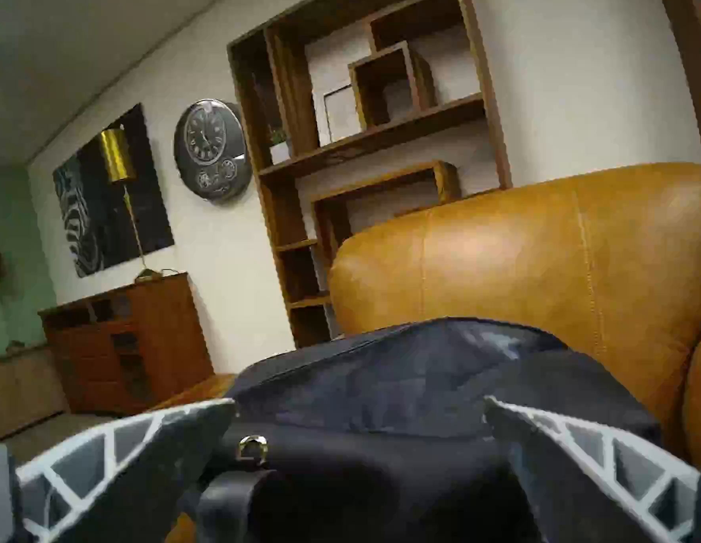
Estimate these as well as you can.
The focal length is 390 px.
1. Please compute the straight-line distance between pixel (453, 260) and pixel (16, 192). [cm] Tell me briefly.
Close to 462.5 centimeters.
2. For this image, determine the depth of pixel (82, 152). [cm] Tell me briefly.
About 304.6 centimeters.
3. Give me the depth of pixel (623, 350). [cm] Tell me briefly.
52.3 centimeters from the camera.
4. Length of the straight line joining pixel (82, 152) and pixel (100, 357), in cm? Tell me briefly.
Roughly 172.2 centimeters in a straight line.
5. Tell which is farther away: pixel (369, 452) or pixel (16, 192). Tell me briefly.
Probably pixel (16, 192).
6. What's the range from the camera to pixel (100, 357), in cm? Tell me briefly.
Roughly 264.7 centimeters.
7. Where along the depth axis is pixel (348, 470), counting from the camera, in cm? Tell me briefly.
20.7 centimeters from the camera.
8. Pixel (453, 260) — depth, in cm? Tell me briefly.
Approximately 70.9 centimeters.
